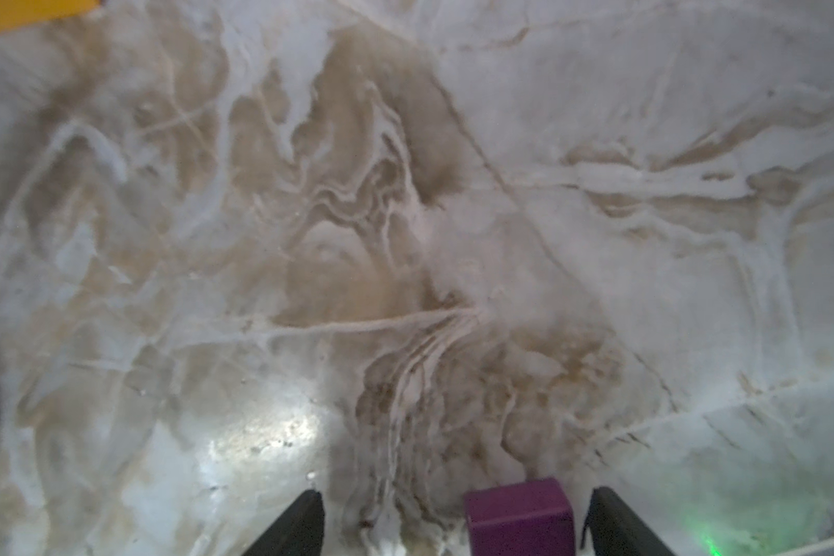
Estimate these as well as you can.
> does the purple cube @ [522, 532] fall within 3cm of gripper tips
yes
